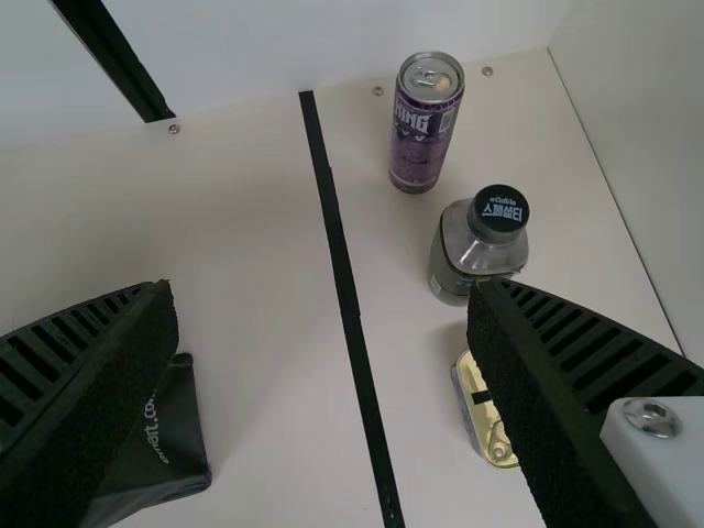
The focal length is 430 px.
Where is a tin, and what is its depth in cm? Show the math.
Pixel: (485, 414)
Opposite edges: (457, 360), (501, 468)
Size in the image = √((501 − 457)² + (468 − 360)²) = 117 px
Actual size ≈ 9.2 cm
Depth = focal length × actual size ÷ size in the image = 430 × 9.2 ÷ 117 = 33.8 cm
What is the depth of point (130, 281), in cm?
46.8
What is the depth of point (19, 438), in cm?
6.3
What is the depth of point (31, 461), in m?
0.06
